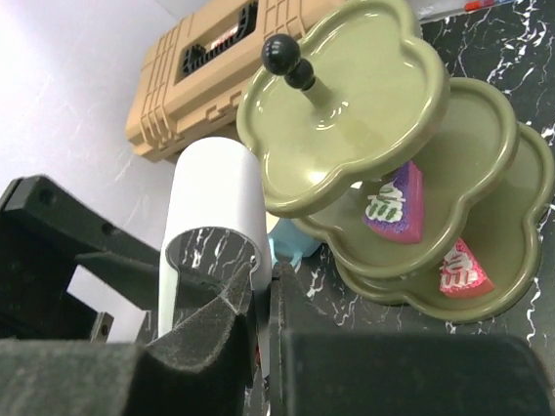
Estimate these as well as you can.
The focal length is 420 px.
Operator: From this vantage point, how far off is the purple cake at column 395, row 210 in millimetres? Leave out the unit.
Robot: 366
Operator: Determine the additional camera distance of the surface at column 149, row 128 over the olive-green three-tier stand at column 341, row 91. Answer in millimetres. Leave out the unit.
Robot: 314
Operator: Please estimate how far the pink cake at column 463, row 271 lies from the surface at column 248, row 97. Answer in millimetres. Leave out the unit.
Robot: 282
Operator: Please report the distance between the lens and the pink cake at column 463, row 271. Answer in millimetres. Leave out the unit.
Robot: 431
